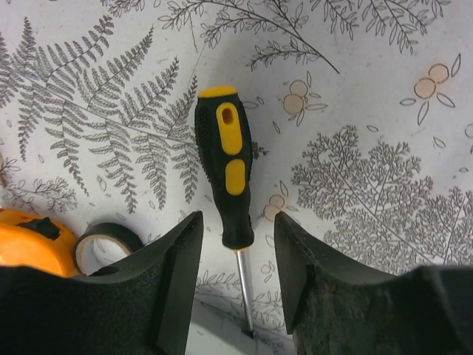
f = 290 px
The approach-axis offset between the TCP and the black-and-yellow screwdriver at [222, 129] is 16 millimetres.
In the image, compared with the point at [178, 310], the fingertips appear higher.
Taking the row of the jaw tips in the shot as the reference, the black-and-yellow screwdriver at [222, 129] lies above it.
